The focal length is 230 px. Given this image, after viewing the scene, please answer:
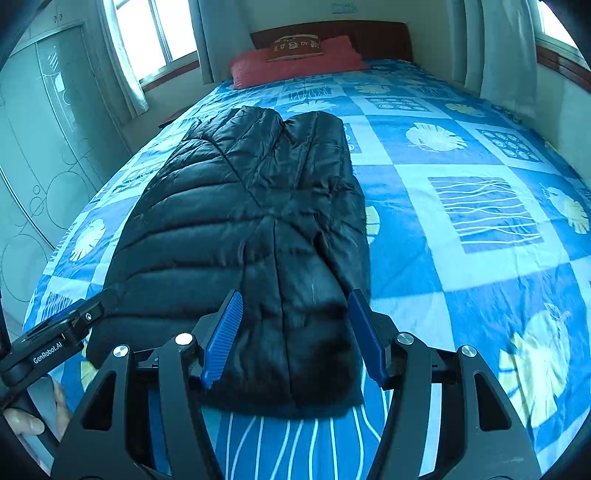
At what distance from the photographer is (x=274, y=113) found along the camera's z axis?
9.72 inches

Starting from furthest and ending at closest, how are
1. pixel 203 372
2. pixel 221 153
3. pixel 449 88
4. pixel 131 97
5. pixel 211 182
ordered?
pixel 131 97, pixel 449 88, pixel 221 153, pixel 211 182, pixel 203 372

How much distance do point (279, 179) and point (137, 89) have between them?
2.22 metres

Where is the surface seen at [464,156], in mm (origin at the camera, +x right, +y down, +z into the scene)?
(306, -148, 312)

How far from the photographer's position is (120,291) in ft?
0.44

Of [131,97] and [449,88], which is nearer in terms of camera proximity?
[449,88]

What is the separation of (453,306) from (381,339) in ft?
0.50

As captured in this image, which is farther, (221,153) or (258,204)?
(221,153)

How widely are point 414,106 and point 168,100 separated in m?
1.99

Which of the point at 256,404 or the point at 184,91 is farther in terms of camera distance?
the point at 184,91

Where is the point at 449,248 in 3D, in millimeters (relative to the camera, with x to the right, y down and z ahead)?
(167, 12, 209)

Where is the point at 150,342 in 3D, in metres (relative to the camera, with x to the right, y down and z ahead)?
(-0.091, 0.065, 0.108)

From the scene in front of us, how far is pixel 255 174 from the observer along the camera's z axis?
0.19 metres

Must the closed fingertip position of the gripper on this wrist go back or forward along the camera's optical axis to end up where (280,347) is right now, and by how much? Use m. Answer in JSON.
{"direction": "back", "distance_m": 0.026}

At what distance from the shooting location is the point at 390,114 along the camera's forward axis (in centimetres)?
46.1

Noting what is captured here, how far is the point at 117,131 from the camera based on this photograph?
163.5cm

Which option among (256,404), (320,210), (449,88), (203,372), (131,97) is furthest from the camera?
(131,97)

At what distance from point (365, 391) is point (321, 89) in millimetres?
887

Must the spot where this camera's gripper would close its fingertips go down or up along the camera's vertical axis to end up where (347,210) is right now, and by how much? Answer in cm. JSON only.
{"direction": "up", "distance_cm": 5.6}

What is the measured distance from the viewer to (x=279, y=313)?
111 mm

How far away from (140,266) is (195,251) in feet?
0.18

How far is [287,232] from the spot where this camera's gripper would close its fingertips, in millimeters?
43

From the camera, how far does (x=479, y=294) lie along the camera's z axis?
167 mm

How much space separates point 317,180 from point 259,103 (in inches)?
28.59

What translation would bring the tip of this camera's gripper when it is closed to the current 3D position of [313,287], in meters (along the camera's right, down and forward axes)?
(0.007, -0.010, -0.010)

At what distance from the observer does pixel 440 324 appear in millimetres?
162

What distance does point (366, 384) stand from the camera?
144 mm
